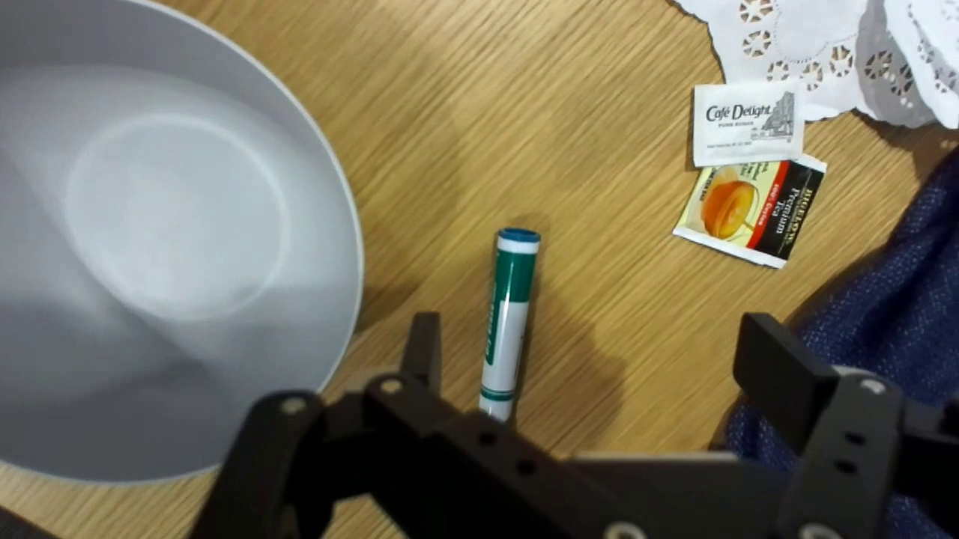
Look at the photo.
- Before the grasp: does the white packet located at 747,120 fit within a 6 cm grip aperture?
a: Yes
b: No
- a: Yes
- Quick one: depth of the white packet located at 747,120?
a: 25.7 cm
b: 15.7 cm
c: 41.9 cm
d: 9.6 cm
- a: 25.7 cm
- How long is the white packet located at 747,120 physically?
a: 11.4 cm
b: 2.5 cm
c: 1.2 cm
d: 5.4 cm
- d: 5.4 cm
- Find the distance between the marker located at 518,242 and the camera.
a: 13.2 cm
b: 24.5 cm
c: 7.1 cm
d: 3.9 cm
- b: 24.5 cm
